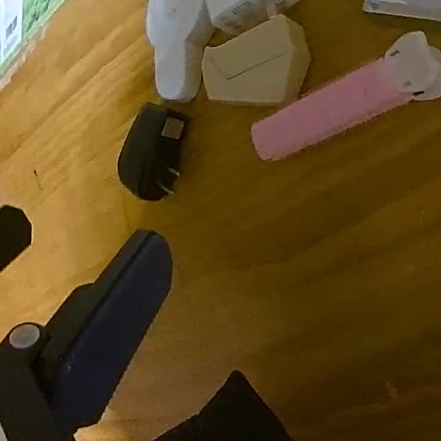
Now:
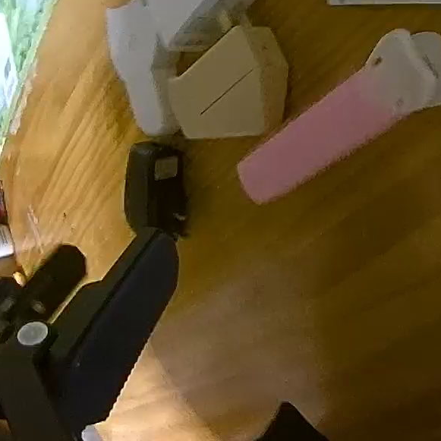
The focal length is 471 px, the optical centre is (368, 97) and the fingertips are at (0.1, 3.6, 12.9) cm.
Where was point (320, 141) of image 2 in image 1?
[335, 110]
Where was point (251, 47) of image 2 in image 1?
[289, 33]
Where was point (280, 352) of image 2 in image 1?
[238, 314]
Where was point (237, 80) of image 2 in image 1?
[272, 57]
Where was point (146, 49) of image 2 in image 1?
[184, 23]
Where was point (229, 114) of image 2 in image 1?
[255, 83]
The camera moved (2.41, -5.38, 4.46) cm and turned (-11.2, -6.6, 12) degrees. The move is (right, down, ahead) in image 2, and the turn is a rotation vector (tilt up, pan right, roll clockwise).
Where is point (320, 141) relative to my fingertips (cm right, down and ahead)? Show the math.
Match in image 1: (335, 110)
Lens distortion: small
Corrected for the turn = (335, 110) rotated by (11.2, 6.6, -12) degrees = (383, 19)
Shift in y = 19 - 141 = -122 px
Pixels from centre = 19 - 97 = -78 px
Depth = (focal length · move down - pixels from centre · move ahead) / shift = (471 · (-5.38) - (-78) · 4.46) / (-122) = (-2533.98 - (-347.88)) / (-122) = -2186.1 / (-122) = 17.9 cm
Right of the camera = (x - centre x) · depth / focal length = (320 - 368) · 17.9 / 471 = -1.8 cm
Down from the camera = (y - centre y) · depth / focal length = (141 - 97) · 17.9 / 471 = 1.7 cm
Offset = (right, down, depth) - fingertips = (-1.8, 1.7, 17.9) - (0.1, 3.6, 12.9) = (-1.9, -1.9, 5.0) cm
Between the fingers? no
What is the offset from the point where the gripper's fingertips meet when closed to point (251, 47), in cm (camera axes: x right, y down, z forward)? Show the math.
Match in image 1: (289, 33)
Lens distortion: small
Corrected for the turn = (289, 33) rotated by (11.2, 6.6, -12) degrees = (320, -49)
Shift in y = -49 - 47 = -96 px
Pixels from centre = -49 - 97 = -146 px
Depth = (focal length · move down - pixels from centre · move ahead) / shift = (471 · (-5.38) - (-146) · 4.46) / (-96) = (-2533.98 - (-651.16)) / (-96) = -1882.82 / (-96) = 19.6 cm
Right of the camera = (x - centre x) · depth / focal length = (251 - 368) · 19.6 / 471 = -4.9 cm
Down from the camera = (y - centre y) · depth / focal length = (47 - 97) · 19.6 / 471 = -2.1 cm
Offset = (right, down, depth) - fingertips = (-4.9, -2.1, 19.6) - (0.1, 3.6, 12.9) = (-5.0, -5.7, 6.7) cm
Between the fingers? no
